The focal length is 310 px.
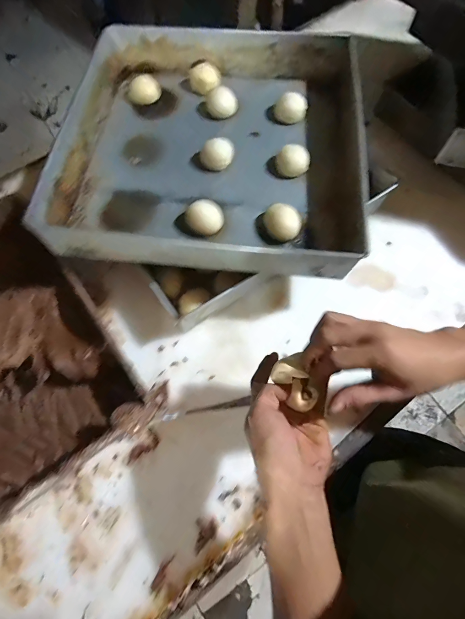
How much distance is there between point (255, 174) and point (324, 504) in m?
0.447

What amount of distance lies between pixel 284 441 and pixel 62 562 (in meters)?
0.322

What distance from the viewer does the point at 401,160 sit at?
1.923 ft

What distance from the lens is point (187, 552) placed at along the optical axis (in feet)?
1.212

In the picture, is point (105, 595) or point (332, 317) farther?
point (105, 595)

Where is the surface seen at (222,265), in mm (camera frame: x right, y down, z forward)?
(-14, -59, 413)

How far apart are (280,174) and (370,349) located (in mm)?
338

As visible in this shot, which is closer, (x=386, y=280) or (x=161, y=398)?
(x=161, y=398)

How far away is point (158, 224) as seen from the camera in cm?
47.0

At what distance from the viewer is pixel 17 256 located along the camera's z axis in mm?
527

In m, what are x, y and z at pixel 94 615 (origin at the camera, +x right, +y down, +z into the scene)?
(-0.154, 0.342, 0.346)

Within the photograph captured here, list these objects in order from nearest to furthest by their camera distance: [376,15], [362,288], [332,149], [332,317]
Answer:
[332,317] → [362,288] → [332,149] → [376,15]

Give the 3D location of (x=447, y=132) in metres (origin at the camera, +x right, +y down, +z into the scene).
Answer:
(0.367, -0.303, 0.529)

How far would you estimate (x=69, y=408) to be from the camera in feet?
1.405

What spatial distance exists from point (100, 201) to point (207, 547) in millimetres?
493

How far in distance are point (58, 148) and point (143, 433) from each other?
40.6 cm

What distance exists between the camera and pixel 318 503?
0.864ft

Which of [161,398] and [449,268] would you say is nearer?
[161,398]

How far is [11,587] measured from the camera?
35.4cm

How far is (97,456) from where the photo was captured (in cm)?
40.9

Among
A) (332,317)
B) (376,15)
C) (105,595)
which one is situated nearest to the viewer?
(332,317)

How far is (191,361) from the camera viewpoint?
0.460 m

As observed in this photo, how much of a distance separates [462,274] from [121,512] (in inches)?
23.89
